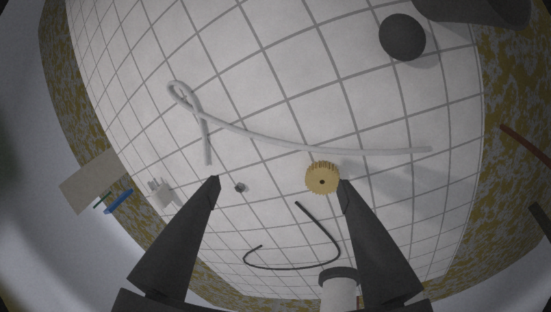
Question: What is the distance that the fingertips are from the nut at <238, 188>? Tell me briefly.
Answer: roughly 0.146 metres

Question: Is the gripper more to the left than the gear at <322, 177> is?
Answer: yes

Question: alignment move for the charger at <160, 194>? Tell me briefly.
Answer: The move is 0.205 metres left and 0.122 metres down.

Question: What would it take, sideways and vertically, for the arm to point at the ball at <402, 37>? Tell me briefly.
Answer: You'd go 0.091 metres right and 0.105 metres up.

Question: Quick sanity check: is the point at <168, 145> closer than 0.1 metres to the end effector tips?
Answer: no

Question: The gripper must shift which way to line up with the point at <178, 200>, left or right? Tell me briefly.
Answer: Left.

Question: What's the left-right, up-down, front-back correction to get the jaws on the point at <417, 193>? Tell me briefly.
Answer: Travel 0.184 metres right, 0.065 metres down and 0.054 metres forward.

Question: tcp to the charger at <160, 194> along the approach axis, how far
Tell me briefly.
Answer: Roughly 0.103 metres.

